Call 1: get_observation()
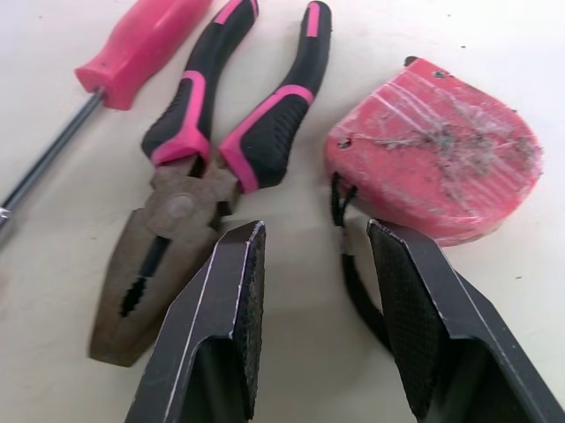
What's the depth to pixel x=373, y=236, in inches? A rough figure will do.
4 inches.
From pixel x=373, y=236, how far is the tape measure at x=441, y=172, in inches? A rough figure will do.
1 inch.
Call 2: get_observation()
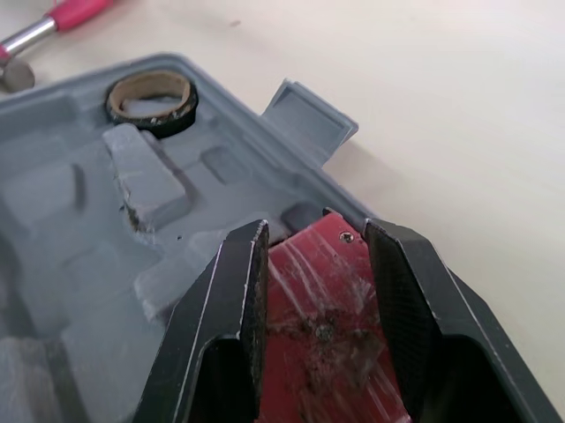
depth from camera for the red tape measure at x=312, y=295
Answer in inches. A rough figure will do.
4 inches.
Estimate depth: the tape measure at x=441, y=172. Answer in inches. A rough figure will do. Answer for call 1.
4 inches.
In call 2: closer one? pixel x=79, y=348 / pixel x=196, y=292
Pixel x=196, y=292.
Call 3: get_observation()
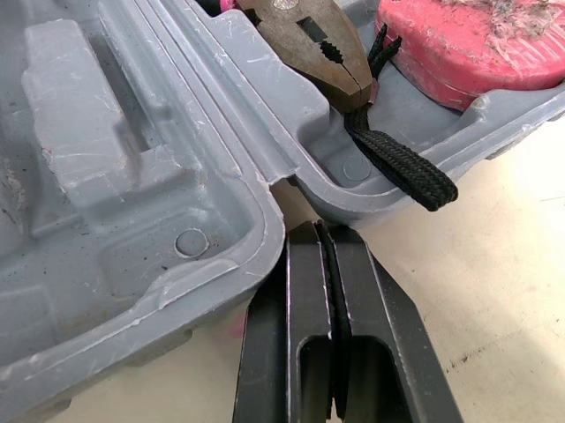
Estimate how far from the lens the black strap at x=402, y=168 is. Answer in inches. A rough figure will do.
3 inches.
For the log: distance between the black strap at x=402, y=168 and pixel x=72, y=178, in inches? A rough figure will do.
3 inches.
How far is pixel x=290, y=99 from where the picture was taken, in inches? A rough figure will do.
4 inches.
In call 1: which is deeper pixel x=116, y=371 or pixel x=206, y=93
Pixel x=206, y=93.
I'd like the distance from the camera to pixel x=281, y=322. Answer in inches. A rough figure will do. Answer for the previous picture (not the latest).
4 inches.
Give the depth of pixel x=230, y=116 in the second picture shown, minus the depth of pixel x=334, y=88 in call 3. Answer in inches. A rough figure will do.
2 inches.
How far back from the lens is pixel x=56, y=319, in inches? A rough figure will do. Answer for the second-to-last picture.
4 inches.
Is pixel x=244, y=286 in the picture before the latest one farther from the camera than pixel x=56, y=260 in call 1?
No.
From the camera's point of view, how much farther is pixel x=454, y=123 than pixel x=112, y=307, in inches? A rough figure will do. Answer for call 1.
1 inch.
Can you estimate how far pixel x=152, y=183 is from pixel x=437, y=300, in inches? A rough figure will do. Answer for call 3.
4 inches.
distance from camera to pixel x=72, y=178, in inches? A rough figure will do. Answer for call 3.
3 inches.
